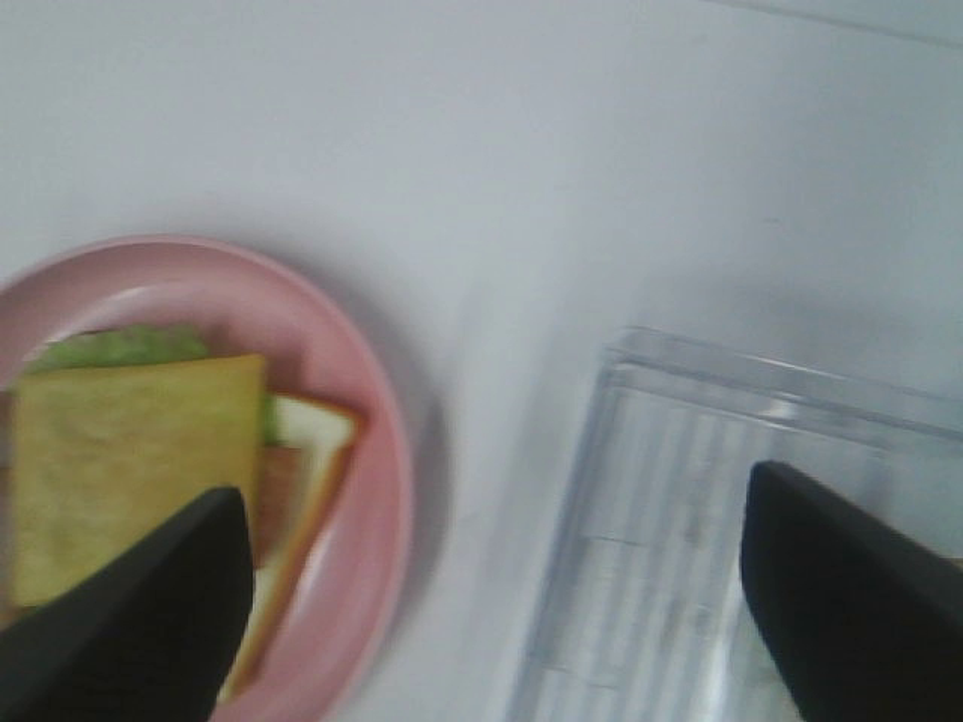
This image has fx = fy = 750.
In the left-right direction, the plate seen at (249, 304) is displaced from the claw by nine centimetres left.
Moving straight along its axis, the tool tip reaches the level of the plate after eighteen centimetres.
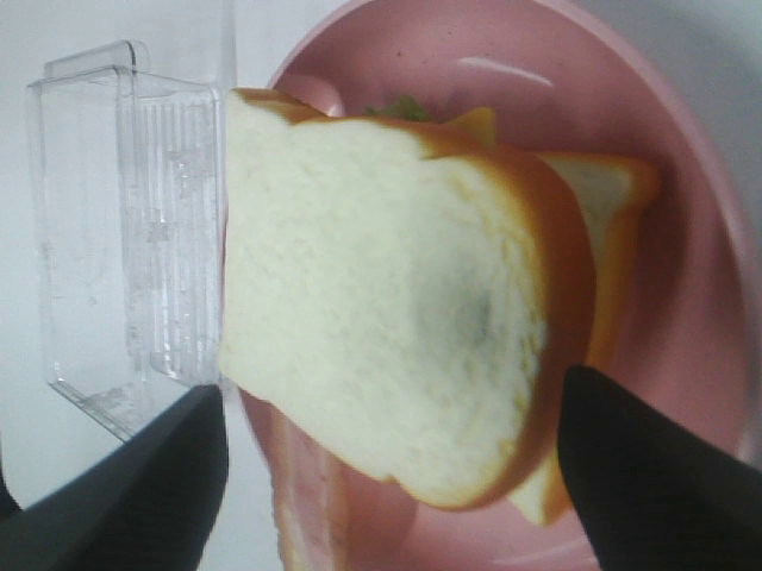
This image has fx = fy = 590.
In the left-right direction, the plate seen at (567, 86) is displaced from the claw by five centimetres right.
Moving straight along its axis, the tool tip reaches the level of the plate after seven centimetres.
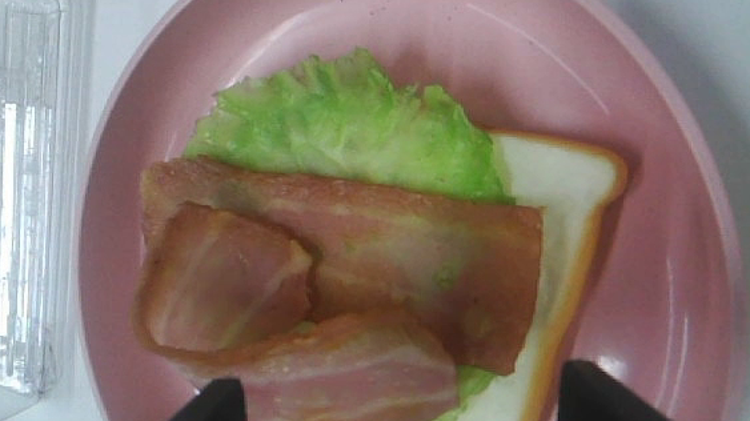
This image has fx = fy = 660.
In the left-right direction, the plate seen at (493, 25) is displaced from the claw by three centimetres right.
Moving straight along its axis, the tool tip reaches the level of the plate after nine centimetres.
